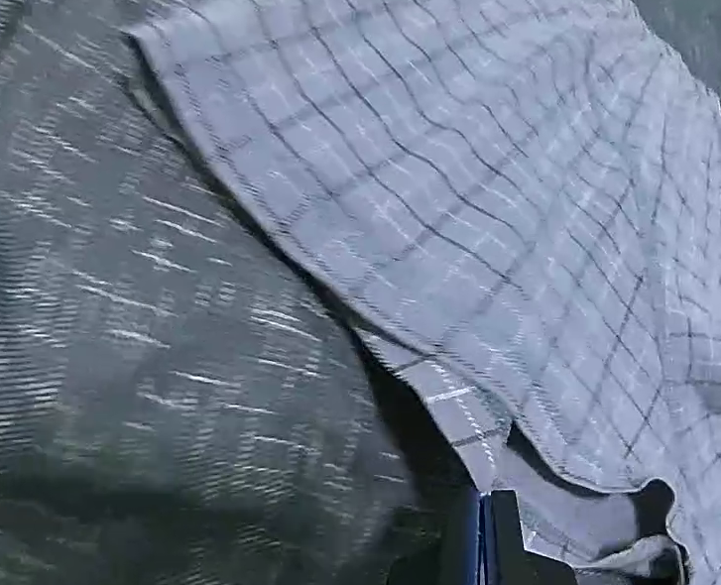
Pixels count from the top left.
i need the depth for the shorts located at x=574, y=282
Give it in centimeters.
Looks like 16.8 centimeters.
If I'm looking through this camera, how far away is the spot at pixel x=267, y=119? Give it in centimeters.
I'd say 14.1 centimeters.
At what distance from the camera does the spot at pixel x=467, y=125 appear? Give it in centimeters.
The depth is 17.0 centimeters.
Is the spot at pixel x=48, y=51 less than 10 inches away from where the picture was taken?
yep
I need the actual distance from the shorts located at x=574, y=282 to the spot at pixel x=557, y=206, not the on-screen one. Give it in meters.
My estimate is 0.025 meters.
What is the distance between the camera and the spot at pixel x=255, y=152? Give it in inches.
Estimated at 5.5 inches.
